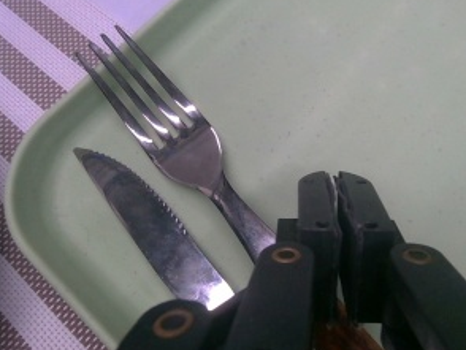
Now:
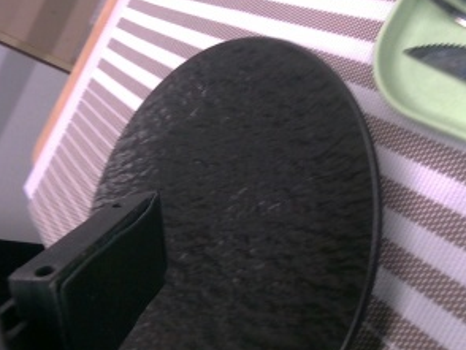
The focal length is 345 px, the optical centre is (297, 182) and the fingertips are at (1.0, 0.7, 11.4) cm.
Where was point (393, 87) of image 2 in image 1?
[37, 196]
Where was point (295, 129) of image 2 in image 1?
out of view
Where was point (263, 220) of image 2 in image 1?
out of view
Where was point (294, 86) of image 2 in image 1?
out of view
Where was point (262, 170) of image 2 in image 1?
out of view
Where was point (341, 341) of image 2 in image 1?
out of view
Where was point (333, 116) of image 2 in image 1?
out of view
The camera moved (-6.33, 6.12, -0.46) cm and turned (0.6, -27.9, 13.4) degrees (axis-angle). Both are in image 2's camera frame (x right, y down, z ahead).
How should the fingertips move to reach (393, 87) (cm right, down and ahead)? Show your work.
In image 1: (37, 196)
Lens distortion: small
Without the rotation = (37, 196) rotated by (-0.6, 27.9, -13.4) degrees = (249, 228)
Disparity in x = 249 - 393 = -144 px
Pixels from centre = 249 - 297 = -48 px
Depth = (focal length * move right - pixels from centre * move ahead) / disparity = (345 * (-6.33) - (-48) * (-0.46)) / (-144) = (-2183.85 - 22.08) / (-144) = -2205.93 / (-144) = 15.3 cm
Right of the camera = (x - centre x) * depth / focal length = (393 - 297) * 15.3 / 345 = 4.3 cm
Down from the camera = (y - centre y) * depth / focal length = (87 - 182) * 15.3 / 345 = -4.2 cm
Offset = (right, down, depth) - fingertips = (4.3, -4.2, 15.3) - (1.0, 0.7, 11.4) = (3.3, -4.9, 3.9) cm
Between the fingers? no
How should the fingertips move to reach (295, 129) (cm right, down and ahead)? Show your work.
In image 1: out of view, so can't triangulate
Depth: about 16.7 cm
Right of the camera = (x - centre x) * depth / focal length = (295 - 297) * 16.7 / 345 = -0.1 cm
Down from the camera = (y - centre y) * depth / focal length = (129 - 182) * 16.7 / 345 = -2.6 cm
Offset = (right, down, depth) - fingertips = (-0.1, -2.6, 16.7) - (1.0, 0.7, 11.4) = (-1.1, -3.3, 5.3) cm
Between the fingers? no
